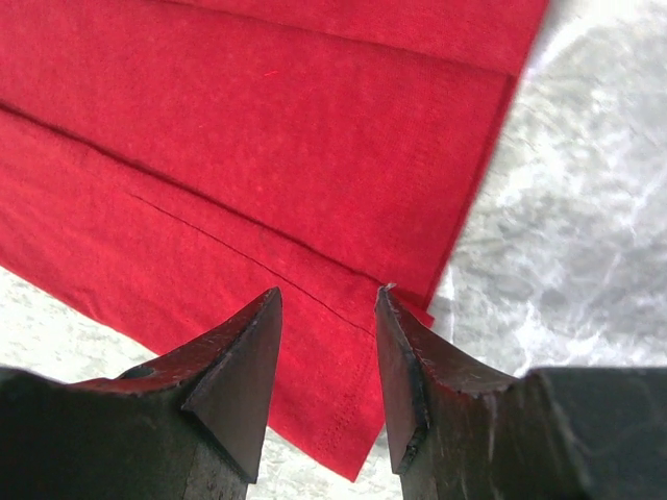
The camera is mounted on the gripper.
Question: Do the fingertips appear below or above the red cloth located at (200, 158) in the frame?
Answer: below

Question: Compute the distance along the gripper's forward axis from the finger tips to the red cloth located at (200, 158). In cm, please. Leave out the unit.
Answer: 8.2

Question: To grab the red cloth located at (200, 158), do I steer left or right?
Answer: left

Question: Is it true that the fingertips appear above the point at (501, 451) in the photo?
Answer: yes

